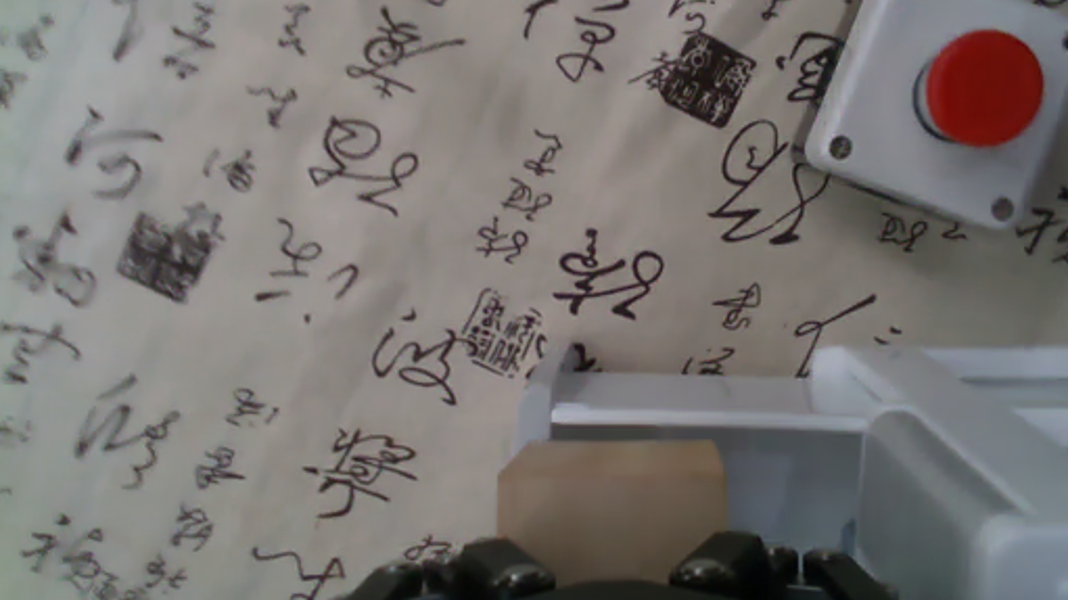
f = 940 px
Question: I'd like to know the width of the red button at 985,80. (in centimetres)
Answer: About 3.2 centimetres.

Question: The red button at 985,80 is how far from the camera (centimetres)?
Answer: About 26.8 centimetres.

